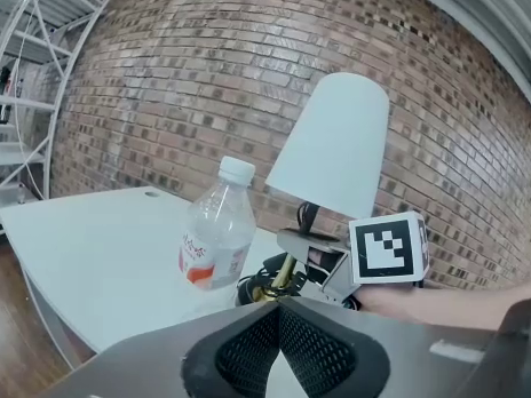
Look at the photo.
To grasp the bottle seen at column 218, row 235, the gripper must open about 6.5 centimeters.
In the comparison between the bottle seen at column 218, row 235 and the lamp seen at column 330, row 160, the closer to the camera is the bottle.
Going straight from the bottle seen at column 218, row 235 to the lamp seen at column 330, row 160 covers 13.8 centimeters.
